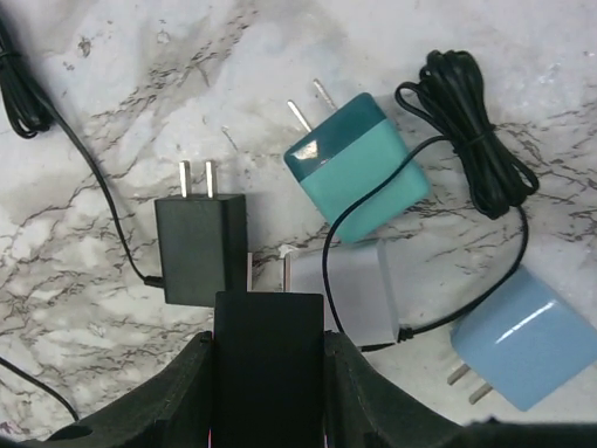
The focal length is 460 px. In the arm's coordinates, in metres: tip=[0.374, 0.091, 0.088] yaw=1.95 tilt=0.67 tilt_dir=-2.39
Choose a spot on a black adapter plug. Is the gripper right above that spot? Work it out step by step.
Black adapter plug: at (203, 239)
Spot straight below the gripper: (278, 344)
Error right in the picture ≈ -0.049 m
Error up in the picture ≈ 0.026 m
Picture right, in the arm's axes = (cos(yaw), sin(yaw)) = (cos(1.95), sin(1.95)) = (-0.370, 0.929)
Picture up, in the arm's axes = (-sin(yaw), cos(yaw)) = (-0.929, -0.370)
Move = error right · picture right + error up · picture up = -0.049 · (-0.370, 0.929) + 0.026 · (-0.929, -0.370) = (-0.006, -0.055) m
Goal = tip + move = (0.374, 0.091) + (-0.006, -0.055) = (0.368, 0.036) m
Length of the move = √((-0.006)² + (-0.055)²) = 0.055 m
Lined up (within 0.02 m)? 0.055 ≥ 0.02, so no
